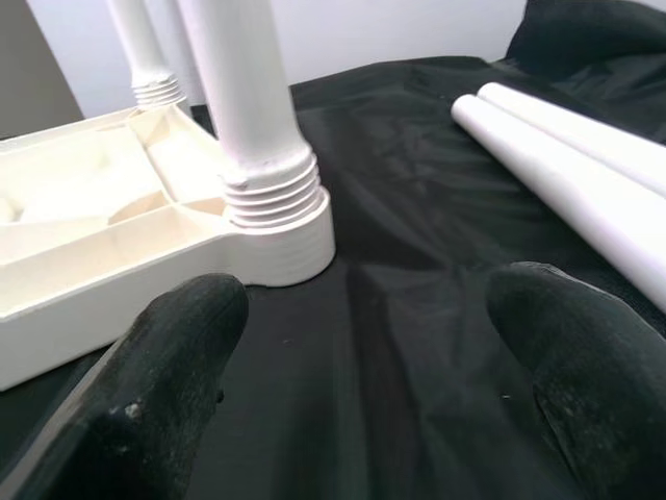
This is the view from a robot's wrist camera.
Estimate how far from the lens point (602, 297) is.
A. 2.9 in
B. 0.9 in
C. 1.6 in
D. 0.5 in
A

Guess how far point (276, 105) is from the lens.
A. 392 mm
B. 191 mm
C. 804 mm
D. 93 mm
B

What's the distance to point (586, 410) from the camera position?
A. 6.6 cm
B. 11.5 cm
A

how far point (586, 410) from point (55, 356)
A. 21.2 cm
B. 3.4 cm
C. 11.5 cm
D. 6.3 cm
A

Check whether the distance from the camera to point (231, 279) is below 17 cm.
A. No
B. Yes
B

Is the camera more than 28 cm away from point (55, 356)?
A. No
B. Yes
A

